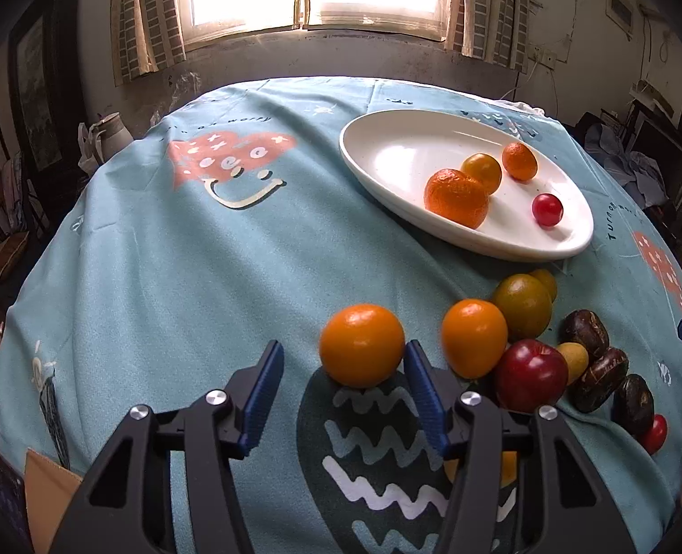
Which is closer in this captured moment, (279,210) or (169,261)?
(169,261)

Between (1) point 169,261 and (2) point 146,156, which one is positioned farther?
(2) point 146,156

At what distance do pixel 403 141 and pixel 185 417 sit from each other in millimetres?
306

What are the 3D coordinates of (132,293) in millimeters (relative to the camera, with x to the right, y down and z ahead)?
(-138, 11, 143)

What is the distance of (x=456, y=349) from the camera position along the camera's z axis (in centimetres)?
11.6

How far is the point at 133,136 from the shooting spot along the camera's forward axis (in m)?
0.830

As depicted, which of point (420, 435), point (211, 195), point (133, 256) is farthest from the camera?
point (211, 195)

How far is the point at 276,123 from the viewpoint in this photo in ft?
0.976

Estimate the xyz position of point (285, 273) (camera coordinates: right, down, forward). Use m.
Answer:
(-0.033, -0.002, 0.162)

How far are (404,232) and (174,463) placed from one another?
0.187 m

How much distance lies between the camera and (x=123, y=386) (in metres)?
0.099

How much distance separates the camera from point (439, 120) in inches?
11.46

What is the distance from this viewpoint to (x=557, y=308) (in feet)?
0.492

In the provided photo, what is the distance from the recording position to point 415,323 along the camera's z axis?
14.7cm

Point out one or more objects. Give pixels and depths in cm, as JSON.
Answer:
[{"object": "white oval plate", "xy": [387, 143], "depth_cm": 26.4}, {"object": "greenish-yellow fruit", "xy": [523, 306], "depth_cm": 12.1}, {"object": "yellow-orange fruit", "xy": [481, 171], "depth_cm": 19.3}, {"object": "round orange fruit", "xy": [362, 344], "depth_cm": 10.8}, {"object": "red apple", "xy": [530, 376], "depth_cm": 9.5}, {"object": "red cherry tomato", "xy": [547, 209], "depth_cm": 18.2}]

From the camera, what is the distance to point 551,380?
91 mm

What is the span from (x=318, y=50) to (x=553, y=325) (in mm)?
1114

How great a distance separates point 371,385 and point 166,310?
12.4 cm
